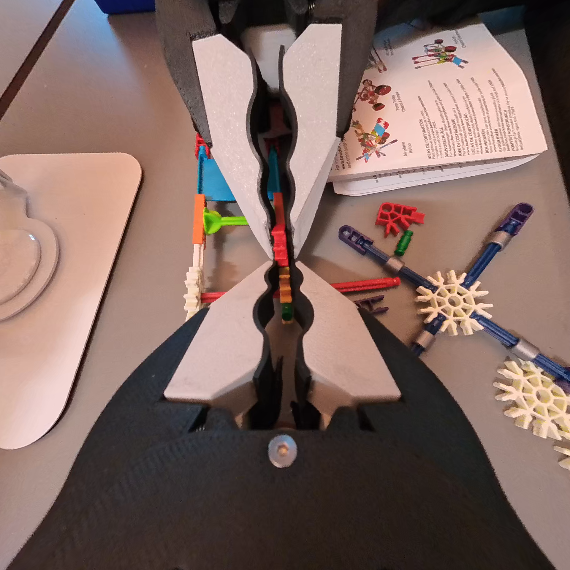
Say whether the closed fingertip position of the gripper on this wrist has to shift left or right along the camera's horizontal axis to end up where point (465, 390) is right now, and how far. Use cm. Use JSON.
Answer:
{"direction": "right", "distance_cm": 9.8}

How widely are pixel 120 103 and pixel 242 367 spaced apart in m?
0.30

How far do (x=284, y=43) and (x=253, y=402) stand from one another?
0.509 ft

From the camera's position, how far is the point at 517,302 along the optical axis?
0.461 ft

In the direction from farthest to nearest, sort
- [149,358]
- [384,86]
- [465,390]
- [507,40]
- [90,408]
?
1. [507,40]
2. [384,86]
3. [90,408]
4. [465,390]
5. [149,358]

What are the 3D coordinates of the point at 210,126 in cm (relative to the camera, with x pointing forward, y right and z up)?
(11.2, -3.5, 7.4)

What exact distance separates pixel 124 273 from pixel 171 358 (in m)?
0.14

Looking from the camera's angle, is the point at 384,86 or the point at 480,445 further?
the point at 384,86

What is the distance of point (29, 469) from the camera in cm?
14.3

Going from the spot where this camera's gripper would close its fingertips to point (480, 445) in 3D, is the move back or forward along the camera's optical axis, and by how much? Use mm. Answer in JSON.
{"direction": "back", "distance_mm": 98}

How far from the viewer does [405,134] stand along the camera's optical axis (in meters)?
0.16

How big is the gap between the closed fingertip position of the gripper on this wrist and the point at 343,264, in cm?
4.0

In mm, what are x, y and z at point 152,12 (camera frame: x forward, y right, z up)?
(282, -156, 321)

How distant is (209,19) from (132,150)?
0.16 meters

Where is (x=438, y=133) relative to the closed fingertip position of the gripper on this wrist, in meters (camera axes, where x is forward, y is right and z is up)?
(0.007, 0.101, 0.085)

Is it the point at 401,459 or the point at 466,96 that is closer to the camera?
the point at 401,459

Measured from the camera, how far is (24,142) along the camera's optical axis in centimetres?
23.6

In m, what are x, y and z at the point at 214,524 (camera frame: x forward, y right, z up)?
(0.040, -0.012, -0.040)

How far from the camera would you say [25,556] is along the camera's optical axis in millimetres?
40

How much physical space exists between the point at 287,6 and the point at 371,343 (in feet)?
0.46

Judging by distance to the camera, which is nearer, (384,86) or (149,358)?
(149,358)

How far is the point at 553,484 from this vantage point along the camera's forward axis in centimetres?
11.4

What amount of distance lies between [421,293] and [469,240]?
5.2cm

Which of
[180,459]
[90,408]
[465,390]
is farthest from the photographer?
[90,408]

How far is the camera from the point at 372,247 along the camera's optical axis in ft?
0.51

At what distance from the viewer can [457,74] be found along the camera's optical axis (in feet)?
0.56

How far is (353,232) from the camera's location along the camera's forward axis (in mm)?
160
